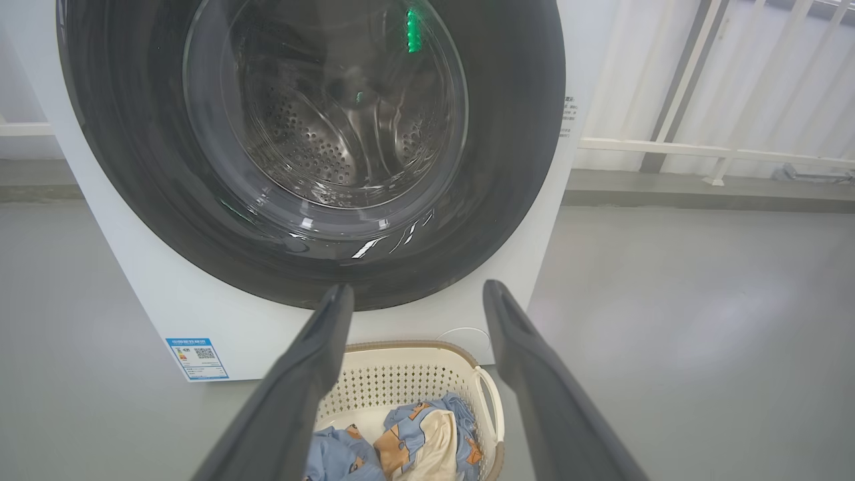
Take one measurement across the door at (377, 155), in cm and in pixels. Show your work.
Actual size ≈ 45.1 cm
Endpoints: (95, 155), (552, 155)
Apparent size = 552 - 95 = 457 px
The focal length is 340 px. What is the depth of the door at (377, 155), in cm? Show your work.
Distance from the camera = focal length * actual size / apparent size = 340 * 45.1 / 457 = 33.6 cm
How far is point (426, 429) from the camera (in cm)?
45.3
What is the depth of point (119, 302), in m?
0.718
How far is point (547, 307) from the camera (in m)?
0.774
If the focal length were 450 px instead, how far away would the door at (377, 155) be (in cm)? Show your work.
Distance from the camera = focal length * actual size / apparent size = 450 * 45.1 / 457 = 44.4 cm
